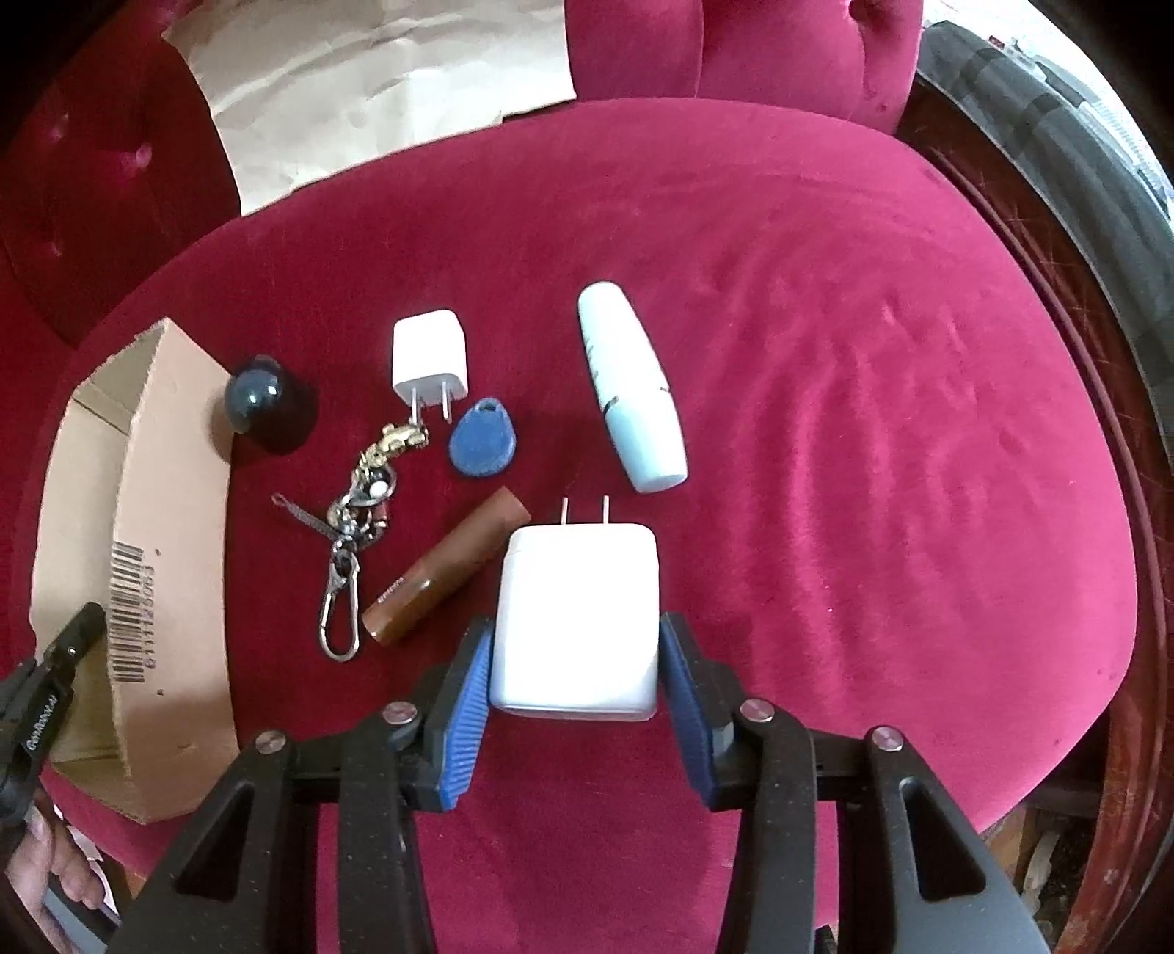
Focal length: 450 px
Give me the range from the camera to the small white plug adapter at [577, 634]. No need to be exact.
10 centimeters.

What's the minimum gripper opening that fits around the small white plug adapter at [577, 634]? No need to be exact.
4 centimeters.

